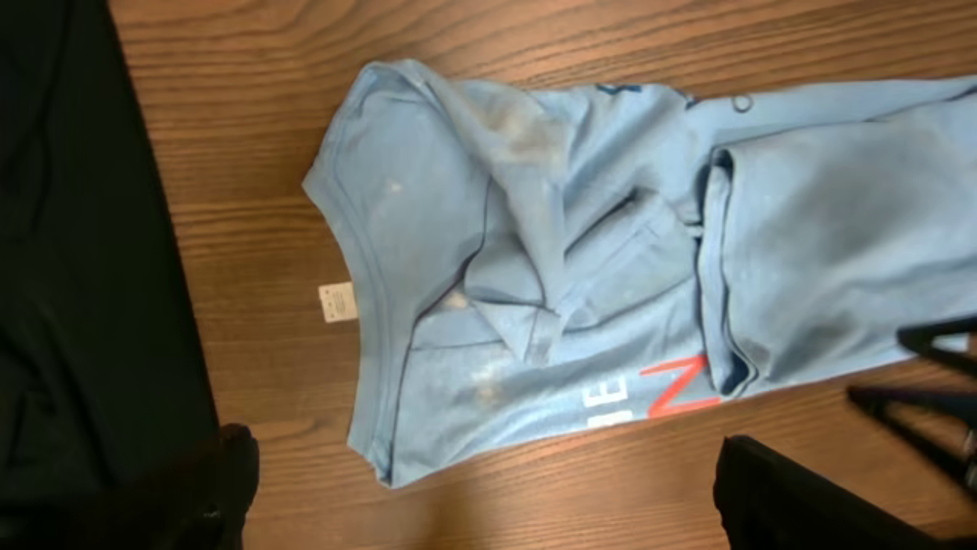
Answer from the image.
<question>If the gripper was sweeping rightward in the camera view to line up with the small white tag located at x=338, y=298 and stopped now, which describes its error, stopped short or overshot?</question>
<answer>Overshot.</answer>
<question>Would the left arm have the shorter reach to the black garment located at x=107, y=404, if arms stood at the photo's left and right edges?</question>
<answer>Yes.</answer>
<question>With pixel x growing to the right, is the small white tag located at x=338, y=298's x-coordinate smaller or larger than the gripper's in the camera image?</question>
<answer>Smaller.</answer>
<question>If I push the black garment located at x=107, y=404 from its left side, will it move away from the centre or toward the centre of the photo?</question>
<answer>Toward the centre.</answer>
